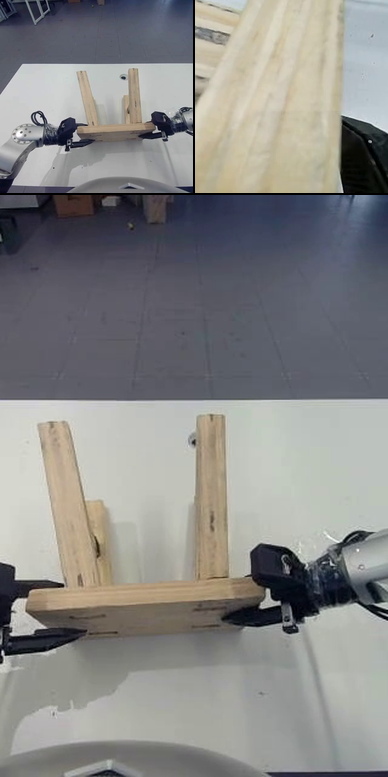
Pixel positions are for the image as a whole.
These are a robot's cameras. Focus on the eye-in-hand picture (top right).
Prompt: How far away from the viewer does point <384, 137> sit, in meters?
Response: 0.069 m.

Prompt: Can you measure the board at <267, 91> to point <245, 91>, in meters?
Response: 0.006 m.

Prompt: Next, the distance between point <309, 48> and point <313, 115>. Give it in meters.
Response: 0.025 m.

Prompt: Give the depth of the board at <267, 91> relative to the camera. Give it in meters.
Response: 0.065 m.

